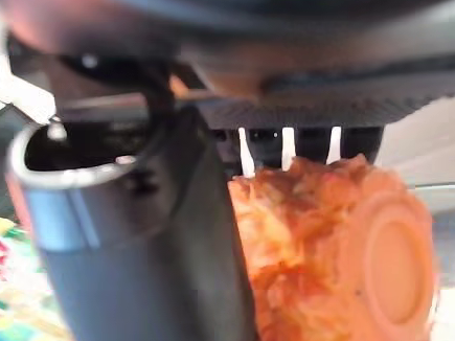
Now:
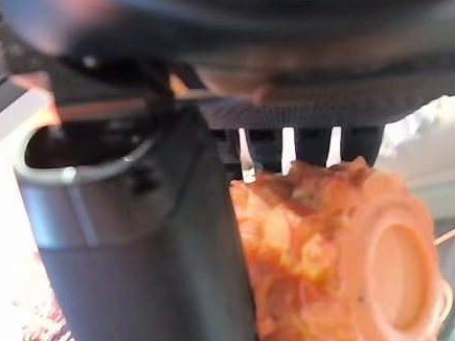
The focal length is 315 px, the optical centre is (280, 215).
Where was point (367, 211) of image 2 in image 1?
moved
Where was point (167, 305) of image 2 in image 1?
on the gripper
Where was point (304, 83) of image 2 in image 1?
on the gripper
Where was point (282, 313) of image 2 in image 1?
moved
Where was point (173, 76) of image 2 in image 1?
on the gripper
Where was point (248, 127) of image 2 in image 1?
on the gripper
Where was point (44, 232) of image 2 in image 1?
on the gripper
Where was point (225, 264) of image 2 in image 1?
on the gripper
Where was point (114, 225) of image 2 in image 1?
on the gripper
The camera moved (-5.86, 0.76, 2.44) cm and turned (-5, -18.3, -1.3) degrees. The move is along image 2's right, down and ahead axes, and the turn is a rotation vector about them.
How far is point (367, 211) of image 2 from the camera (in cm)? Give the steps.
Same point in image 1: it moved, so can't triangulate
Depth by eye ≈ 8.6 cm
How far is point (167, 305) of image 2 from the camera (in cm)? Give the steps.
Same point in image 1: it moves with the camera, so can't triangulate
Depth by eye ≈ 5.8 cm
